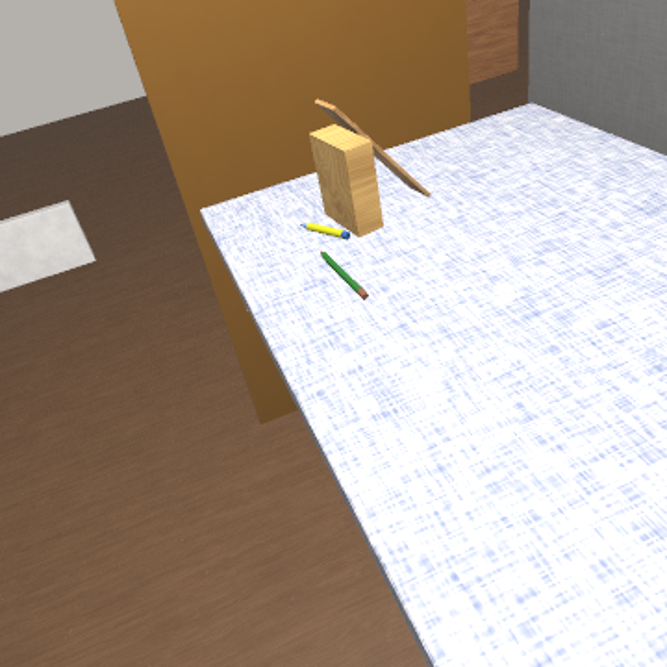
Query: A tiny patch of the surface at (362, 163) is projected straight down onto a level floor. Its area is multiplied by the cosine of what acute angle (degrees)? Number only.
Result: 90
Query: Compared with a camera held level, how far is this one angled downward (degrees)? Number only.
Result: 37
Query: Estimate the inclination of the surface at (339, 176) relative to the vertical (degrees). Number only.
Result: 1
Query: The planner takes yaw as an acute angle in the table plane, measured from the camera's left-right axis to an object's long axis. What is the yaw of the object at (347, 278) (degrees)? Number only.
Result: 65
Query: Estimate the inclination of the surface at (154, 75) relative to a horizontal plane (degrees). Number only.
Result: 90
